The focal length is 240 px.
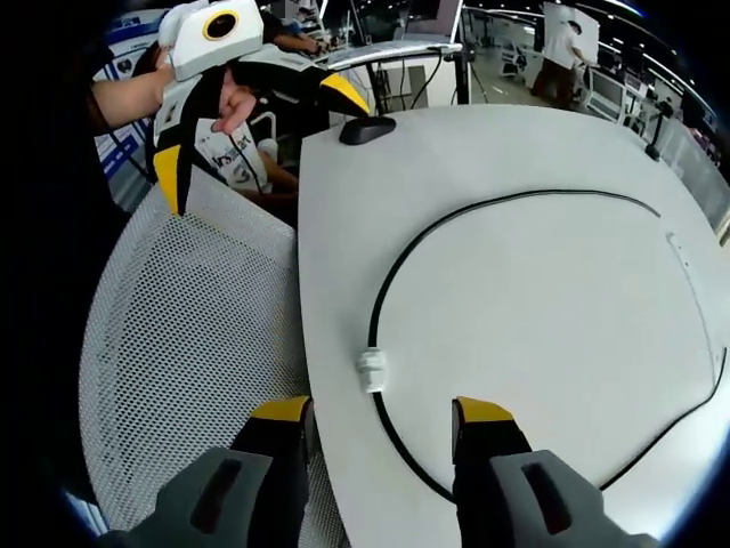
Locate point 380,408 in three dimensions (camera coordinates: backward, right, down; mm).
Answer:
(-160, 5, 91)

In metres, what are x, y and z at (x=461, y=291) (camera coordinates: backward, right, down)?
(-0.199, 0.075, 0.007)

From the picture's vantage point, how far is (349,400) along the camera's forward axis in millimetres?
171

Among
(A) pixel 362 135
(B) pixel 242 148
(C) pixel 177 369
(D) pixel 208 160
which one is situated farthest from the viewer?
(B) pixel 242 148

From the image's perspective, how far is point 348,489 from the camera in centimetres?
13.4

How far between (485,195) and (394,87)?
9.161 feet

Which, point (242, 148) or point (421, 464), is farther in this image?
point (242, 148)

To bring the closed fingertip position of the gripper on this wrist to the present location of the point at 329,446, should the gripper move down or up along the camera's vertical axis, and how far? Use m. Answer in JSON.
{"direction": "down", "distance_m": 0.064}

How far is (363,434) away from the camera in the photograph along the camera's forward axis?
0.16 meters

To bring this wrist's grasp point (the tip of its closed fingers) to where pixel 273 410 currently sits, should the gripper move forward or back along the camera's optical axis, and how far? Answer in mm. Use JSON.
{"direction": "back", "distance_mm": 42}

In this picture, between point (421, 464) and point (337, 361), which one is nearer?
point (421, 464)

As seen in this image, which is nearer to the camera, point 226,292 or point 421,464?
point 421,464

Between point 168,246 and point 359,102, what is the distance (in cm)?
19.0

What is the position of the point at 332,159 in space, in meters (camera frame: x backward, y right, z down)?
(-0.341, -0.065, -0.196)

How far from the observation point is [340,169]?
321mm

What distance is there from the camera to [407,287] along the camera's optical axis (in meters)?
0.21

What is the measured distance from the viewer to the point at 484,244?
0.22m

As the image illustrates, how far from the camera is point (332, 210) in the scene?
0.28m

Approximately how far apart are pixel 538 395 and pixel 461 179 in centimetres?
25.3

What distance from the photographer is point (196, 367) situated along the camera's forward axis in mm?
139

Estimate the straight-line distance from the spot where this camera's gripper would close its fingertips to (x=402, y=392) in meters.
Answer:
0.05

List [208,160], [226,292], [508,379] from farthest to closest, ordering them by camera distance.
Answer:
[208,160] → [226,292] → [508,379]

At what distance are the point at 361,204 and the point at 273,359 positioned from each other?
0.19 meters

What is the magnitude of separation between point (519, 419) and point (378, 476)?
4.50 inches

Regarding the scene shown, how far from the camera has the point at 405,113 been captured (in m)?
0.40

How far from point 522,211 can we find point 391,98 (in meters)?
2.74

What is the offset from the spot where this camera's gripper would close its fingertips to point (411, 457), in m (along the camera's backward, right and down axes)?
(-0.013, 0.022, 0.061)
